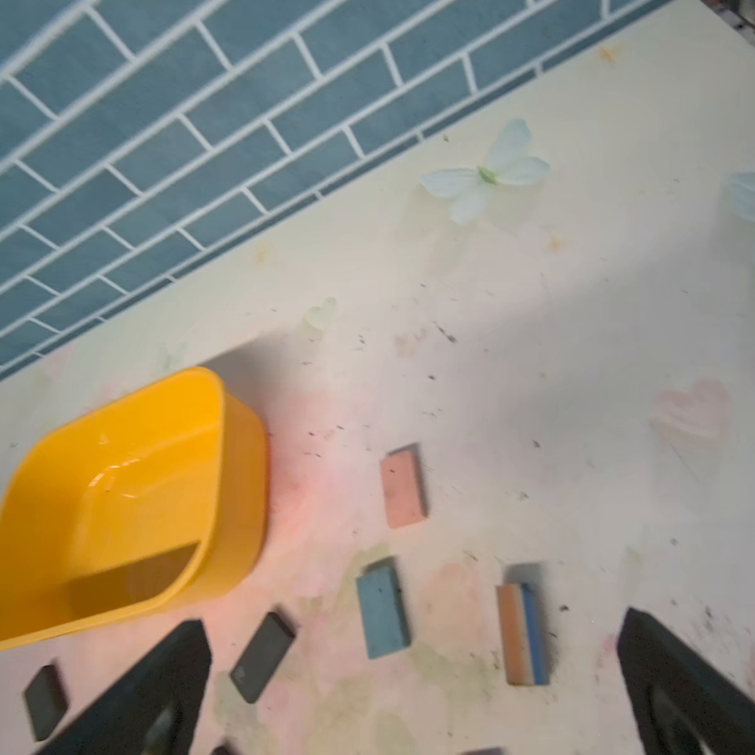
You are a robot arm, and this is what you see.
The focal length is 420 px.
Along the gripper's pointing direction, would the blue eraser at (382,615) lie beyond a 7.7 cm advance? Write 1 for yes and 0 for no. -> 1
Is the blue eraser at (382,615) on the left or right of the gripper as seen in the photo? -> Left.
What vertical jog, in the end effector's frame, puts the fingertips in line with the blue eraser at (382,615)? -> Down 14.1 cm.
